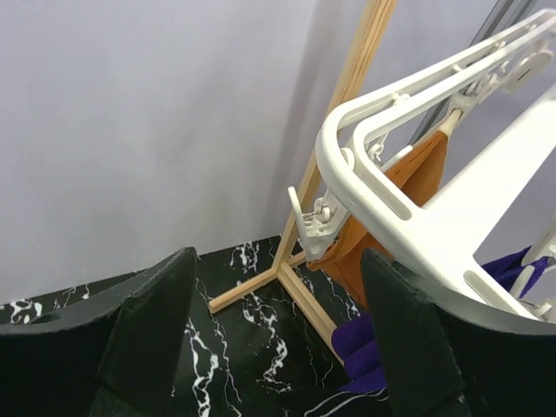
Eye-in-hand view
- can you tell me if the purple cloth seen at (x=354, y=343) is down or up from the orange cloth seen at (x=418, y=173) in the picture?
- down
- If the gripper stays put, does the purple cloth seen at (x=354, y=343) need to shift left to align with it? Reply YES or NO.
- YES
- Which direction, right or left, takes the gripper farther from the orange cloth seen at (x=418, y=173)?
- left
